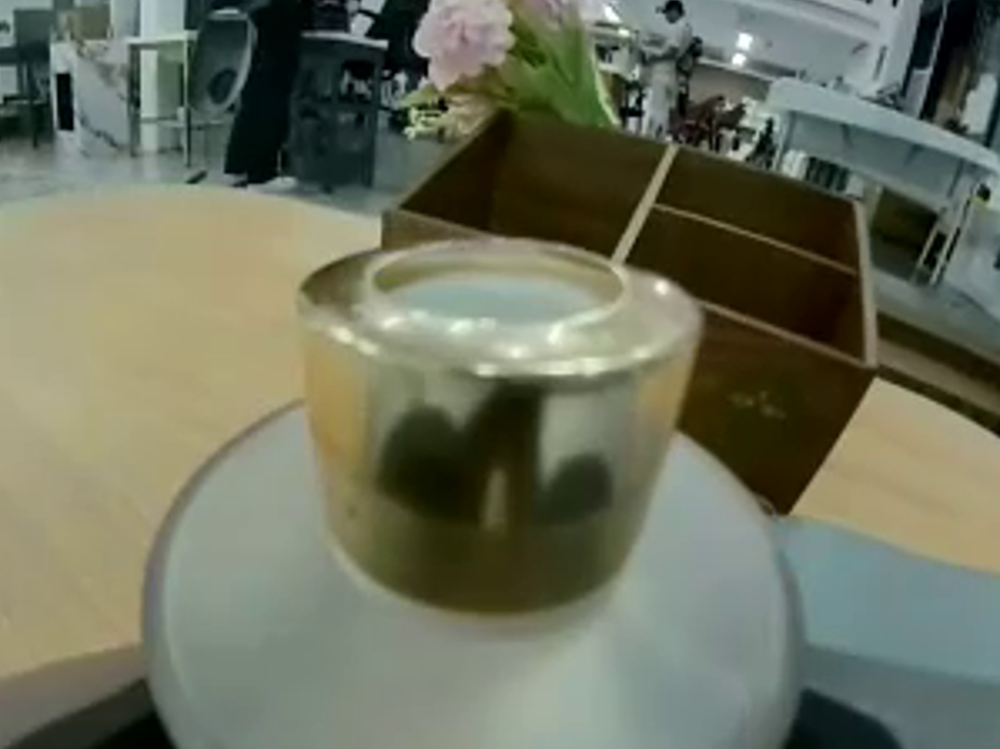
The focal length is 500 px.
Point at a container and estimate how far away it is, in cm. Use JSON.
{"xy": [493, 473], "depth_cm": 6.5}
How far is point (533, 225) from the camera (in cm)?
27.7
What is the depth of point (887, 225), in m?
2.534
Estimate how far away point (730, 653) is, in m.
0.070
